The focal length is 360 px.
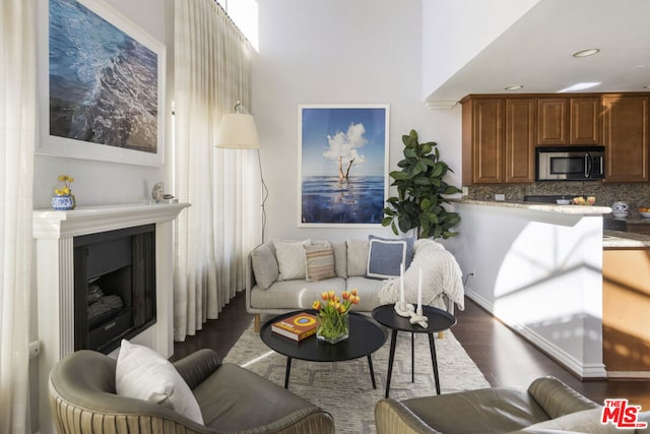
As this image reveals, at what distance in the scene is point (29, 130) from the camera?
62.7 inches

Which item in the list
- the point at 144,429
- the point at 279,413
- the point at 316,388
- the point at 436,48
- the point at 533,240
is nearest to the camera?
the point at 144,429

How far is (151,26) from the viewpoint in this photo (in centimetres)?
278

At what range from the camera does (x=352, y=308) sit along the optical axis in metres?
3.27

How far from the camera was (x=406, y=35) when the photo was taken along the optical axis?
482cm

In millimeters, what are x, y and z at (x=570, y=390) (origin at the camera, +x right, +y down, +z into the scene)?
(942, 667, 1374)

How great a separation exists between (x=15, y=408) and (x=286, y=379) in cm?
131

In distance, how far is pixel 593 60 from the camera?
3.29 m

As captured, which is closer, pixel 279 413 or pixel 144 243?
pixel 279 413

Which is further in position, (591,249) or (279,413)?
(591,249)

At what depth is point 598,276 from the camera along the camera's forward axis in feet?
8.10

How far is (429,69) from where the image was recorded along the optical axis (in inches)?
179

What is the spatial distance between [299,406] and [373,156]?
12.8ft

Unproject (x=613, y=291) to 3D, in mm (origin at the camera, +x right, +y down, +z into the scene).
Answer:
(2007, 515, 2486)

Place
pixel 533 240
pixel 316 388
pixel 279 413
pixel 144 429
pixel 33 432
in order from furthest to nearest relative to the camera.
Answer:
pixel 533 240, pixel 316 388, pixel 33 432, pixel 279 413, pixel 144 429

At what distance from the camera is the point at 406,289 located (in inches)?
119

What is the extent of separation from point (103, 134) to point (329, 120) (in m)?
3.11

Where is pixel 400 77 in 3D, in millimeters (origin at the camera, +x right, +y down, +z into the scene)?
(1026, -1886, 4852)

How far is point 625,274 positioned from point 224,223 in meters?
3.56

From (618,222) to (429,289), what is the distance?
121 inches

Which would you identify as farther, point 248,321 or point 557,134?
point 557,134

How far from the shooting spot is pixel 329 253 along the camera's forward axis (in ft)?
12.2

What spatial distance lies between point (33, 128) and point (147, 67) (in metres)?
1.32
